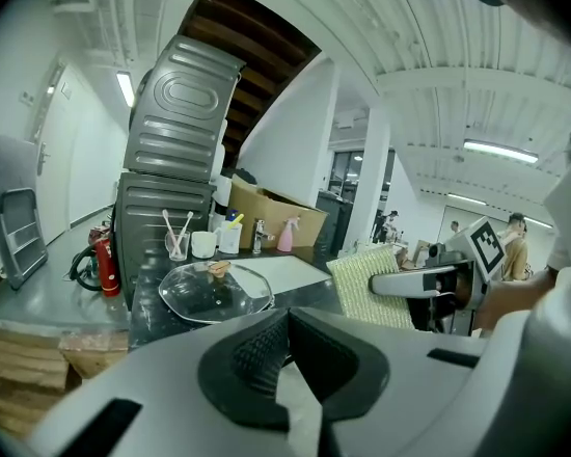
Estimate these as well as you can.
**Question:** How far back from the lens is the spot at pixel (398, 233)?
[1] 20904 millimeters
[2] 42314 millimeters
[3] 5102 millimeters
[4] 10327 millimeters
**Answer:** [3] 5102 millimeters

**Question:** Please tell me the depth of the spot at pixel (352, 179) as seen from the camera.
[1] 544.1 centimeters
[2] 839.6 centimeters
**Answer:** [1] 544.1 centimeters

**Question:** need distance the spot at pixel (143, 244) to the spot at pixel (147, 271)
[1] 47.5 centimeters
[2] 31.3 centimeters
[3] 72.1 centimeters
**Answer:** [1] 47.5 centimeters

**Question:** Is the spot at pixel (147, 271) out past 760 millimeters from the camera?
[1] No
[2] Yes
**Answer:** [1] No

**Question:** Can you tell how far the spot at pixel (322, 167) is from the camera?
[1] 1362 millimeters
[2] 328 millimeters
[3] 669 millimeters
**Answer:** [1] 1362 millimeters

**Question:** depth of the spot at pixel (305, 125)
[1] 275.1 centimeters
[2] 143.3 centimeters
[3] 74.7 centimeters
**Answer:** [2] 143.3 centimeters

